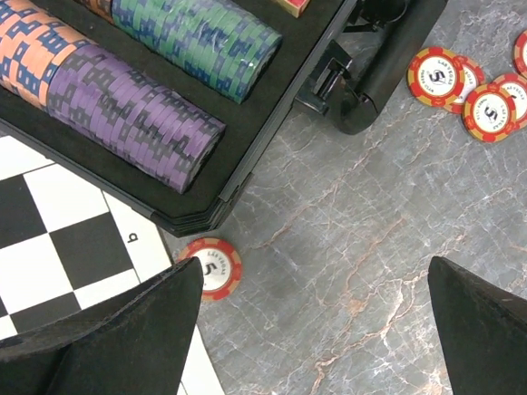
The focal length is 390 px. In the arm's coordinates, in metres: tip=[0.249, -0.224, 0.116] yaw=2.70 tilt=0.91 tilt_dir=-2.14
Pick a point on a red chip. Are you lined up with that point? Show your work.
Red chip: at (216, 268)
Spot straight below the gripper: (289, 250)
Gap right in the image ~ -0.046 m
Gap up in the image ~ -0.011 m
Image right, in the arm's axes = (cos(yaw), sin(yaw)) = (cos(2.70), sin(2.70)) = (-0.904, 0.427)
Image up, in the arm's axes = (-sin(yaw), cos(yaw)) = (-0.427, -0.904)
Move = gap right * image right + gap up * image up = -0.046 * (-0.904, 0.427) + (-0.011) * (-0.427, -0.904) = (0.046, -0.010) m
Goal = tip + move = (0.249, -0.224) + (0.046, -0.010) = (0.295, -0.234) m
Length of the move = sqrt(0.046**2 + (-0.010)**2) = 0.047 m
Lined up (within 0.02 m)? 0.047 >= 0.02, so no
